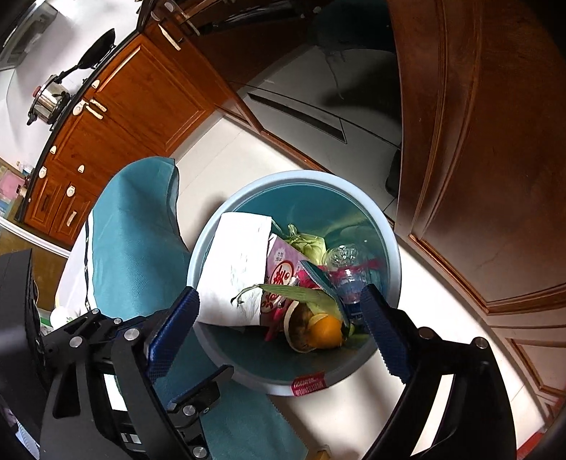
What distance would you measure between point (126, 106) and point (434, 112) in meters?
1.200

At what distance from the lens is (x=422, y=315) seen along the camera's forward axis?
1.535 ft

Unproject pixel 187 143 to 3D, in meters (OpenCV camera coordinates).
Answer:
(-0.551, -0.502, 1.129)

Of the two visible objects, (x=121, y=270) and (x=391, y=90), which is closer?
(x=391, y=90)

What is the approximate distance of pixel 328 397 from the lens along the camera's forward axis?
48.6cm

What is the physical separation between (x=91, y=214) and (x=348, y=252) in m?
0.563

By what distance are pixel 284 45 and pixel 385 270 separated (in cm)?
31.5

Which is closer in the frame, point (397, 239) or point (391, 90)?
point (391, 90)

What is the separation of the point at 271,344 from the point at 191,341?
0.380 ft

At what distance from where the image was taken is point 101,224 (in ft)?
1.082

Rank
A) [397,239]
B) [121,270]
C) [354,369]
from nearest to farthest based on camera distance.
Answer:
[354,369] → [121,270] → [397,239]

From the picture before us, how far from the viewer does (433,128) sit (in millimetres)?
169

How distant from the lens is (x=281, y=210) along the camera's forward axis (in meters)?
0.289

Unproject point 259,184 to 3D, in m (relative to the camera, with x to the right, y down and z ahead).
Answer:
(-0.028, -0.054, 0.258)

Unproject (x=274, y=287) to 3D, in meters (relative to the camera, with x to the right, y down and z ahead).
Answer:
(-0.010, 0.067, 0.258)

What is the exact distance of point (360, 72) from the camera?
0.191 meters

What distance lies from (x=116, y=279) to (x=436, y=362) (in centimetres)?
33.7

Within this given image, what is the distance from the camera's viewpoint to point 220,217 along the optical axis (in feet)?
0.874

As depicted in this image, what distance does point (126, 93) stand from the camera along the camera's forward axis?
0.718 m

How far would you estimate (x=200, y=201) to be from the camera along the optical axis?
3.195 feet

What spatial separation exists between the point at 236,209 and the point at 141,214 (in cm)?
20.5

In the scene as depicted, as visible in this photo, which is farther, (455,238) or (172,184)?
(172,184)

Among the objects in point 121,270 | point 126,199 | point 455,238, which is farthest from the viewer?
point 126,199
